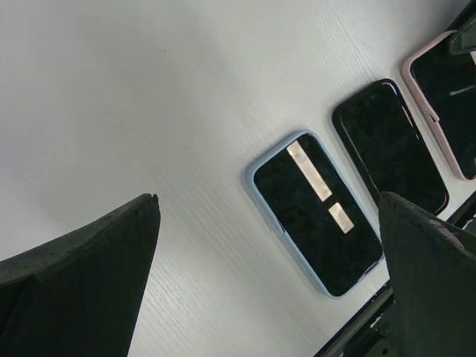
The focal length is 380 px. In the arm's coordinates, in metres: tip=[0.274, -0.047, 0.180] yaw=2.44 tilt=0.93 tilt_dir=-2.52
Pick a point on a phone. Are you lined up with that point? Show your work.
Phone: at (373, 121)
Spot straight below the gripper: (203, 177)
Offset right in the picture ≈ 0.159 m
Offset up in the picture ≈ 0.049 m
Picture right, in the arm's axes = (cos(yaw), sin(yaw)) = (cos(2.44), sin(2.44)) = (-0.764, 0.645)
Picture up, in the arm's axes = (-sin(yaw), cos(yaw)) = (-0.645, -0.764)
Move = offset right × picture right + offset up × picture up = 0.159 × (-0.764, 0.645) + 0.049 × (-0.645, -0.764) = (-0.153, 0.065) m
Goal = tip + move = (0.274, -0.047) + (-0.153, 0.065) = (0.121, 0.018) m
Length of the move = √((-0.153)² + 0.065²) = 0.166 m
Lined up (within 0.02 m)? 0.166 ≥ 0.02, so no
